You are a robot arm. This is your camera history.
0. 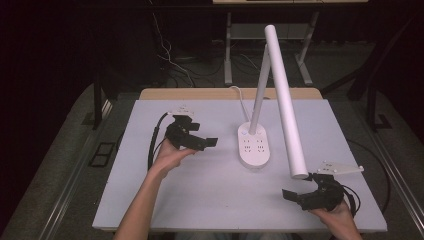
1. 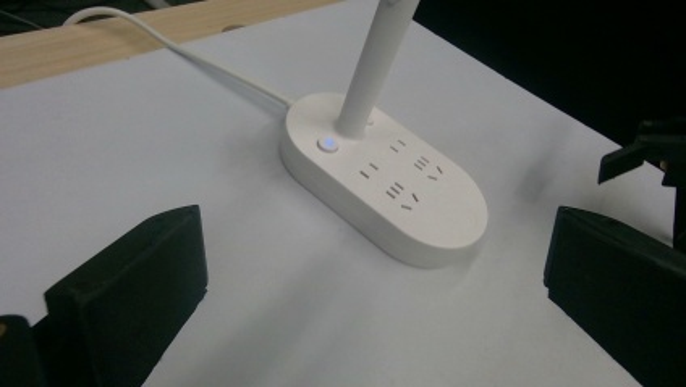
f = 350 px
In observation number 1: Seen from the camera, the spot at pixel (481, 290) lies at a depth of 260 mm.
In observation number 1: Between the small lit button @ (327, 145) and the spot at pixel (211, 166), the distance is 88 mm.
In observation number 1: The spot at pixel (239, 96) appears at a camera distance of 319 mm.
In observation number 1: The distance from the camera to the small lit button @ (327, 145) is 262 mm.
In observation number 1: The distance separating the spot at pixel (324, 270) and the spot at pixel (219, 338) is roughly 75 mm.
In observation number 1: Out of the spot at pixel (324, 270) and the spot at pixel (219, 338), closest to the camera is the spot at pixel (219, 338).
